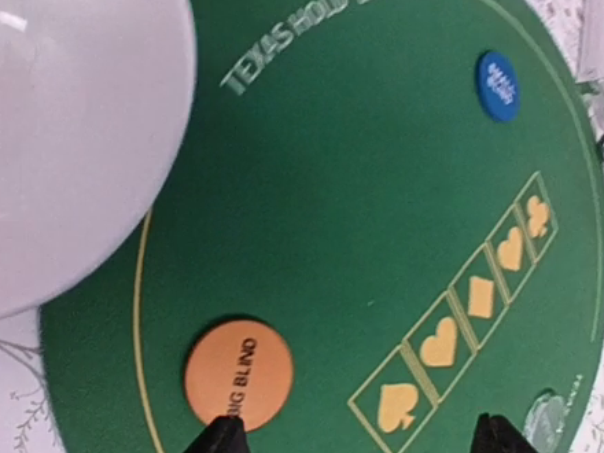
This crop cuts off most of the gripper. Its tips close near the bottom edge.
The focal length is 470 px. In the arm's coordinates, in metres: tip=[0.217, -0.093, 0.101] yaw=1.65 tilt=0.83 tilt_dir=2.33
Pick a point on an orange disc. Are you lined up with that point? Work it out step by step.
Orange disc: pixel (240, 365)
Going straight down, the gripper lands at: (196, 342)
Error right in the picture ≈ 0.018 m
Error up in the picture ≈ -0.012 m
Picture right, in the arm's axes = (cos(yaw), sin(yaw)) = (cos(1.65), sin(1.65)) = (-0.079, 0.997)
Picture up, in the arm's axes = (-sin(yaw), cos(yaw)) = (-0.997, -0.079)
Move = error right × picture right + error up × picture up = 0.018 × (-0.079, 0.997) + (-0.012) × (-0.997, -0.079) = (0.011, 0.019) m
Target = tip + move = (0.217, -0.093) + (0.011, 0.019) = (0.228, -0.074) m
Distance to move = √(0.011² + 0.019²) = 0.022 m
Lined up (within 0.02 m)? 0.022 ≥ 0.02, so no
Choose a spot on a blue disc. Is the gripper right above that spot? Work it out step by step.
Blue disc: pixel (496, 74)
Going straight down, the gripper lands at: (196, 342)
Error right in the picture ≈ 0.203 m
Error up in the picture ≈ 0.146 m
Picture right, in the arm's axes = (cos(yaw), sin(yaw)) = (cos(1.65), sin(1.65)) = (-0.079, 0.997)
Picture up, in the arm's axes = (-sin(yaw), cos(yaw)) = (-0.997, -0.079)
Move = error right × picture right + error up × picture up = 0.203 × (-0.079, 0.997) + 0.146 × (-0.997, -0.079) = (-0.162, 0.191) m
Target = tip + move = (0.217, -0.093) + (-0.162, 0.191) = (0.055, 0.098) m
Distance to move = √((-0.162)² + 0.191²) = 0.250 m
Lined up (within 0.02 m)? 0.250 ≥ 0.02, so no
